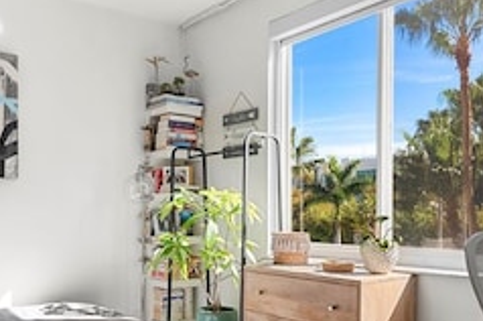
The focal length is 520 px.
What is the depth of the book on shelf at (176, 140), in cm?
368.9
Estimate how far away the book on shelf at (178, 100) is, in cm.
366.0
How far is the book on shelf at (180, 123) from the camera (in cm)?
367.4
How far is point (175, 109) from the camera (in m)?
3.682
